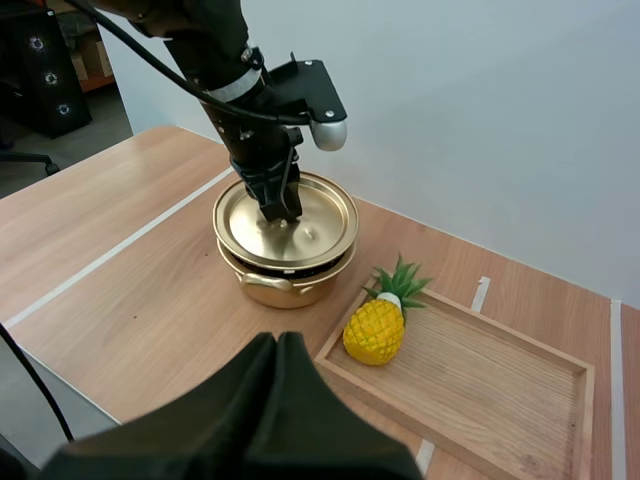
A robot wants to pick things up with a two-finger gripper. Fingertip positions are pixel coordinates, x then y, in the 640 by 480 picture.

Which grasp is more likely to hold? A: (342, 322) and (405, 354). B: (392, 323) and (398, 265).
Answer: A

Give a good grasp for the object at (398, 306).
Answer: [[363, 278], [425, 315]]

